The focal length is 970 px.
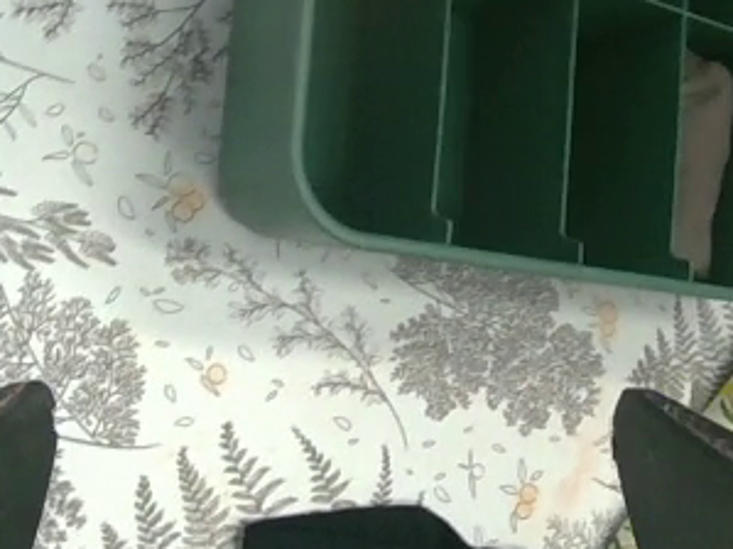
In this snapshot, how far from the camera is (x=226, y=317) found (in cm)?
36.4

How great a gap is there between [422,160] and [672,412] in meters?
0.217

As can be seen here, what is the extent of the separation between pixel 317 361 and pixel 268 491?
5.4 centimetres

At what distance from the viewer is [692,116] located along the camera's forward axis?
16.55 inches

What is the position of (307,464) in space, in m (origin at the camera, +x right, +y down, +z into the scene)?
(-0.023, 0.075, 0.380)

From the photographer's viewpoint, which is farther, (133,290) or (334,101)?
(334,101)

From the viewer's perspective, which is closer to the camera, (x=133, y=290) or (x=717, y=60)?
(x=133, y=290)

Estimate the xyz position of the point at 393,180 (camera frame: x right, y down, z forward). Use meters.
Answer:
(0.010, -0.034, 0.354)

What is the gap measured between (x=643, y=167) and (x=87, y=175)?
22.5cm

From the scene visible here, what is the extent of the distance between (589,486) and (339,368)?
14.8 centimetres

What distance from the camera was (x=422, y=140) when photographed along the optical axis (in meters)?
0.338

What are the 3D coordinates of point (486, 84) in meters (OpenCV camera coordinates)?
(0.050, -0.080, 0.408)

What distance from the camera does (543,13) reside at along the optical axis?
381mm

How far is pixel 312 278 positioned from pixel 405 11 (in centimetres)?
10.8

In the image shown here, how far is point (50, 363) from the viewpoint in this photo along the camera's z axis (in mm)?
330

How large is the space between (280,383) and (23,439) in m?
0.242

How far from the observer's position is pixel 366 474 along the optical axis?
0.394m

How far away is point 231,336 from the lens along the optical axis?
36.5 centimetres

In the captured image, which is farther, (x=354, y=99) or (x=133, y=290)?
(x=354, y=99)

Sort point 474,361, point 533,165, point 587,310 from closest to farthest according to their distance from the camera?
point 533,165, point 474,361, point 587,310

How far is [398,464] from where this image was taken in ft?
1.319

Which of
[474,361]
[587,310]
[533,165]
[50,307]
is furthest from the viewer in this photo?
[587,310]

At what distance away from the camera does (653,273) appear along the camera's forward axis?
1.301 feet
